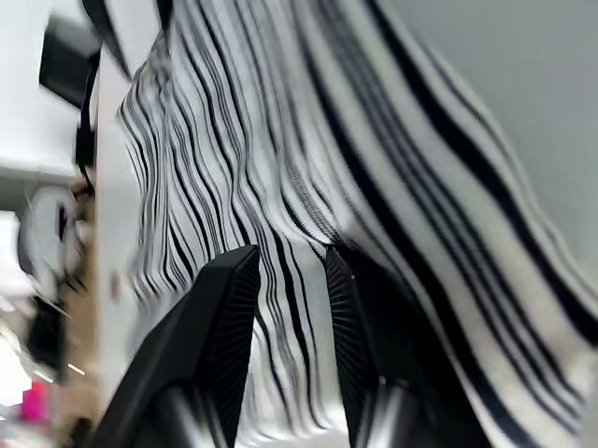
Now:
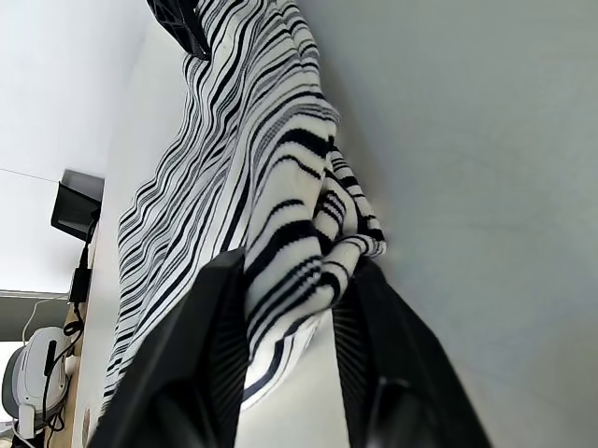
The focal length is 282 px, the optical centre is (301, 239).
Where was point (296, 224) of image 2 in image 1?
moved
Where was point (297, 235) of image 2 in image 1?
moved
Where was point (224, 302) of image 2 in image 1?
on the gripper
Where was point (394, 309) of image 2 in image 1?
on the gripper
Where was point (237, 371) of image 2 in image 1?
on the gripper
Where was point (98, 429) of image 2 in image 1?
on the gripper
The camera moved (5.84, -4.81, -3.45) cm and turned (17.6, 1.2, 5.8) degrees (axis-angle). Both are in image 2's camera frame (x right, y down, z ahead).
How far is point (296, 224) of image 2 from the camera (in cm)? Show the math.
In image 1: it moved, so can't triangulate
Depth ~ 7.1 cm
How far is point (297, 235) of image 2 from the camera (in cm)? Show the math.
In image 1: it moved, so can't triangulate
Depth ~ 7.0 cm
